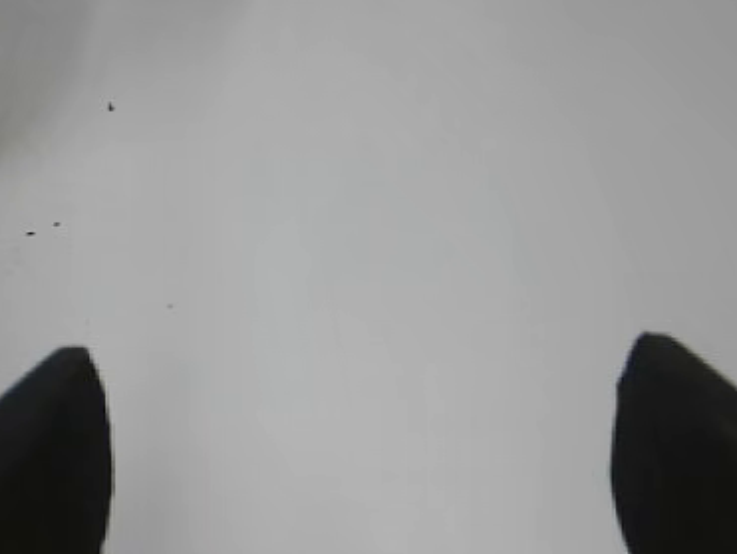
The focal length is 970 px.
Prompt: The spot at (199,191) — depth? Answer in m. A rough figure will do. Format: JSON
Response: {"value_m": 0.44}

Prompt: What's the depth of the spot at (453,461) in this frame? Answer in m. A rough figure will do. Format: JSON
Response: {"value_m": 0.36}

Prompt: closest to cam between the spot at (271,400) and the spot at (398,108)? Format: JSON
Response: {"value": "spot at (271,400)"}

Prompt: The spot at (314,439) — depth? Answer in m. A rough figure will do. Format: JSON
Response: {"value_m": 0.37}

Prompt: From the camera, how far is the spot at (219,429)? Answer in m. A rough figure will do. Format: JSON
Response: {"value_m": 0.37}

